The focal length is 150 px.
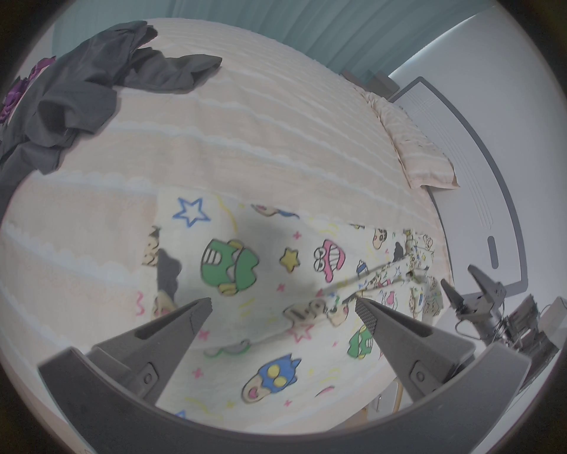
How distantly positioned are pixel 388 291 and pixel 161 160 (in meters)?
0.329

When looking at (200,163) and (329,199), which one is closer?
(200,163)

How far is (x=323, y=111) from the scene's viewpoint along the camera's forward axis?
0.311m

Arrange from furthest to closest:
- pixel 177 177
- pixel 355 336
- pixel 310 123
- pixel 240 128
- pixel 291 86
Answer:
pixel 291 86 → pixel 310 123 → pixel 240 128 → pixel 355 336 → pixel 177 177

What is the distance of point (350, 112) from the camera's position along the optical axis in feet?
1.386

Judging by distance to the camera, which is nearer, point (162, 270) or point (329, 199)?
point (162, 270)

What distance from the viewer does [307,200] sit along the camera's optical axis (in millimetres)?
187

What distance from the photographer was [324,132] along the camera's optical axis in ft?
0.888

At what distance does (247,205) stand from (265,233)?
0.106ft

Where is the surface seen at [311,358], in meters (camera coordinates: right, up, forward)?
(0.028, -0.127, 0.118)

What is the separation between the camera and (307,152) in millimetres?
221

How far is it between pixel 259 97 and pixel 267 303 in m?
0.308

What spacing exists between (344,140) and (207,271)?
358mm

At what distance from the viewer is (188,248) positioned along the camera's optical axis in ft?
0.360

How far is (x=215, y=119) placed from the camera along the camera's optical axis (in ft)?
0.528

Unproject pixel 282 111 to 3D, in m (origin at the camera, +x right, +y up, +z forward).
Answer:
(0.000, 0.205, 0.231)

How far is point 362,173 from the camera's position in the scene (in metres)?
0.289

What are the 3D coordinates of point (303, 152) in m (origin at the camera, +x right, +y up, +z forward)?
(0.031, 0.113, 0.216)

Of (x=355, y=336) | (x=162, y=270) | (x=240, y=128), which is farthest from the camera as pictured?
(x=240, y=128)

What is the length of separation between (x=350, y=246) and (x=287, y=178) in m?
0.125

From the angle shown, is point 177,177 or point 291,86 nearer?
point 177,177

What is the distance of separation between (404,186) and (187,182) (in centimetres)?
59.8

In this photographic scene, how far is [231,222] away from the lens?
13.3cm
